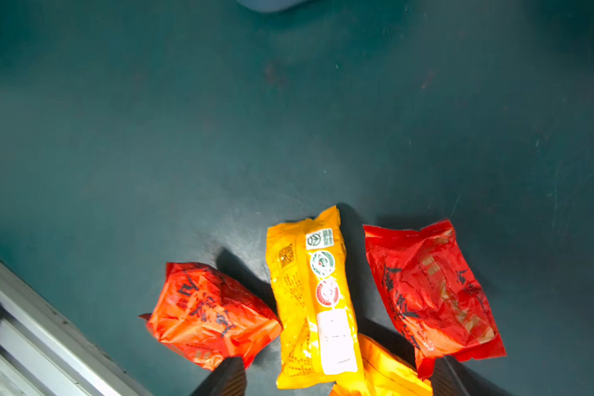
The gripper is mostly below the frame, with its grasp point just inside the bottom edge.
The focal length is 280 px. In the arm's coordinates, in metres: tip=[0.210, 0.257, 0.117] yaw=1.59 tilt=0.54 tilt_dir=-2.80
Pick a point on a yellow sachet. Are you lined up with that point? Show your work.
Yellow sachet: pixel (313, 297)
Spot straight below the gripper: (355, 318)
Gap right in the picture ≈ -0.027 m
Gap up in the picture ≈ 0.011 m
Picture right, in the arm's axes = (cos(yaw), sin(yaw)) = (cos(1.59), sin(1.59)) = (-0.019, 1.000)
Picture up, in the arm's axes = (-sin(yaw), cos(yaw)) = (-1.000, -0.019)
Move = gap right × picture right + gap up × picture up = -0.027 × (-0.019, 1.000) + 0.011 × (-1.000, -0.019) = (-0.010, -0.027) m
Goal = tip + move = (0.210, 0.257) + (-0.010, -0.027) = (0.200, 0.230) m
Distance to move = √((-0.010)² + (-0.027)²) = 0.029 m
Lined up (within 0.02 m)? 0.029 ≥ 0.02, so no
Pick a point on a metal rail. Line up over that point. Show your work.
Metal rail: pixel (30, 320)
Spot straight below the gripper: (355, 318)
Gap right in the picture ≈ -0.289 m
Gap up in the picture ≈ -0.026 m
Picture right, in the arm's axes = (cos(yaw), sin(yaw)) = (cos(1.59), sin(1.59)) = (-0.019, 1.000)
Picture up, in the arm's axes = (-sin(yaw), cos(yaw)) = (-1.000, -0.019)
Move = gap right × picture right + gap up × picture up = -0.289 × (-0.019, 1.000) + (-0.026) × (-1.000, -0.019) = (0.031, -0.289) m
Goal = tip + move = (0.210, 0.257) + (0.031, -0.289) = (0.241, -0.032) m
Distance to move = √(0.031² + (-0.289)²) = 0.291 m
Lined up before moving (within 0.02 m)? 0.291 ≥ 0.02, so no
